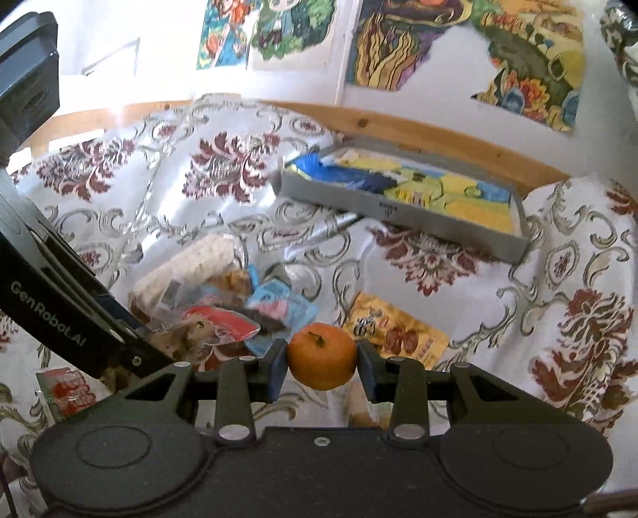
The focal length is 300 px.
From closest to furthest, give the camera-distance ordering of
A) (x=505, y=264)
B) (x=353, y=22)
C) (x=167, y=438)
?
(x=167, y=438) < (x=505, y=264) < (x=353, y=22)

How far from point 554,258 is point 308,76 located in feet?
2.217

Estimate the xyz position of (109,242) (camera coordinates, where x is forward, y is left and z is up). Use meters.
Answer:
(0.329, 0.291, 0.043)

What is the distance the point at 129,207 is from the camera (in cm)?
37.8

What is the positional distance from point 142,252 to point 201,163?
0.650 ft

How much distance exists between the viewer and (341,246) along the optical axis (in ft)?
1.131

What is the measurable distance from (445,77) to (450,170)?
22.2cm

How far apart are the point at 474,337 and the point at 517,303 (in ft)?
0.217

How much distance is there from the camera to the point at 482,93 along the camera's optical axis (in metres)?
0.478

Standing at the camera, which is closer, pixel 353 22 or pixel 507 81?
pixel 507 81

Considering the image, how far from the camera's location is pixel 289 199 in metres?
0.449

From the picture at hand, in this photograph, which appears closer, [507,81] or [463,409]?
[463,409]

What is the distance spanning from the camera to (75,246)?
292 millimetres

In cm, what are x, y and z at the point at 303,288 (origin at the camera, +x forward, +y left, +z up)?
(31.8, 2.1, -1.5)

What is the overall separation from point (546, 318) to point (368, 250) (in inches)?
8.51

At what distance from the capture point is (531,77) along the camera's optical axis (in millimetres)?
403

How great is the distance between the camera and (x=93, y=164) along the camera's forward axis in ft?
1.207

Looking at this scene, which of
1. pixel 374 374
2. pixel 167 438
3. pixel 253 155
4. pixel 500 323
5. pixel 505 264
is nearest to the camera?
pixel 167 438

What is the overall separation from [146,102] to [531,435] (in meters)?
0.814

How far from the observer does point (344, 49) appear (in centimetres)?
56.3

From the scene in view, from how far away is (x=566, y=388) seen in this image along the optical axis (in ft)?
0.539

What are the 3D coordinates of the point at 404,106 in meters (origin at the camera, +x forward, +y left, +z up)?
(0.572, -0.184, 0.373)

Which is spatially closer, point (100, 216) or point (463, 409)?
point (463, 409)
